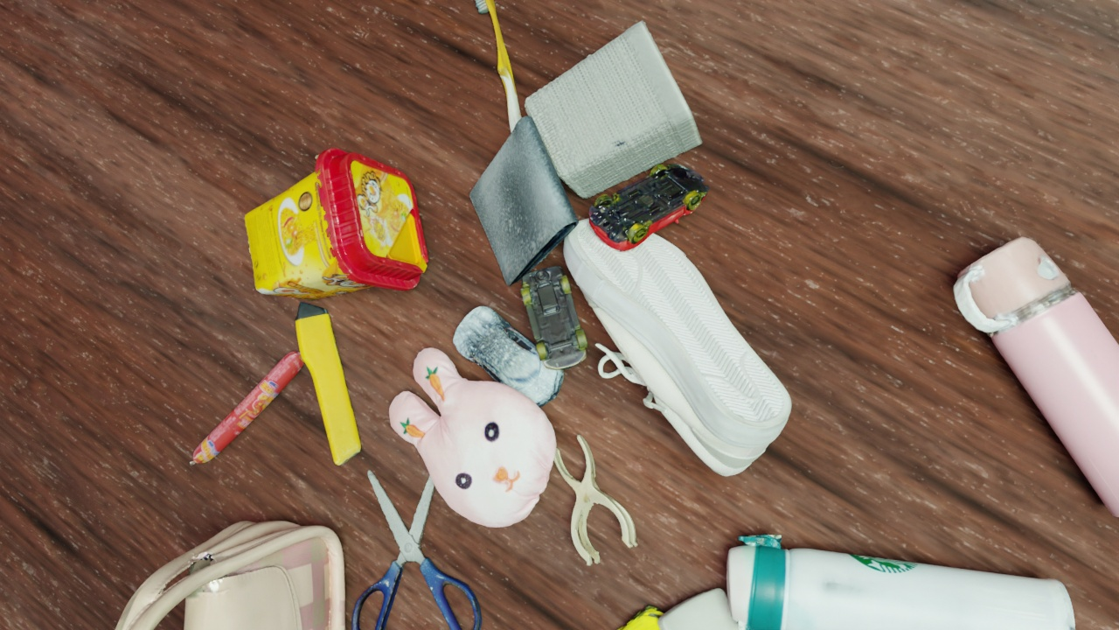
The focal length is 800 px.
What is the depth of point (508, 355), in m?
0.669
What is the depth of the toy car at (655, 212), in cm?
65.6
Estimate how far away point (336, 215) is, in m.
0.640
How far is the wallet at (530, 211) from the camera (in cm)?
66.6
